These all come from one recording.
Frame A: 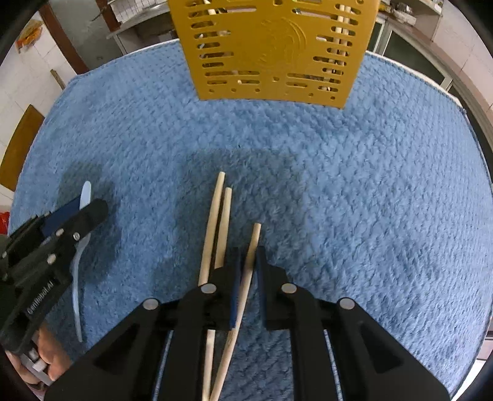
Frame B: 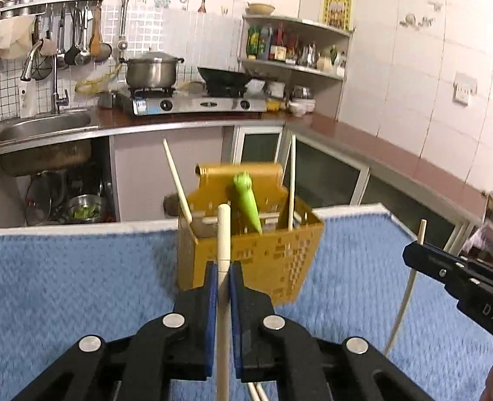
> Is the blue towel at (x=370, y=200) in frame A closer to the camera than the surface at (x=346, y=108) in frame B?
Yes.
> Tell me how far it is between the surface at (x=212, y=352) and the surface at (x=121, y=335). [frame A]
8.1 cm.
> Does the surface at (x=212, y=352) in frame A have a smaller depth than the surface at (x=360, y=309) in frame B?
Yes.
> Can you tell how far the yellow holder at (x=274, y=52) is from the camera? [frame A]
11.5 cm.
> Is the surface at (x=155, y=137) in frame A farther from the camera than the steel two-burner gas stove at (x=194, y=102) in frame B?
No.
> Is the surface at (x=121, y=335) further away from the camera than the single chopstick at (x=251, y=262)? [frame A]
No.
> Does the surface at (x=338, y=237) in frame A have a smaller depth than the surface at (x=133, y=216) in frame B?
Yes.
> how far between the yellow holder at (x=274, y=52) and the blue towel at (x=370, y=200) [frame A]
14.2 cm.
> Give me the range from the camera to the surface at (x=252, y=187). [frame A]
13.9 cm.
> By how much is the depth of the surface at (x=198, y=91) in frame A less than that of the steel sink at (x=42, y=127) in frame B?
73.5 cm.
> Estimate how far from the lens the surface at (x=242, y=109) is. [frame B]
129.6 cm.
